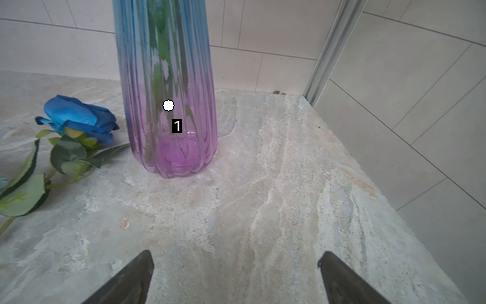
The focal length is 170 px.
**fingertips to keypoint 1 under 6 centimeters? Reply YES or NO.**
NO

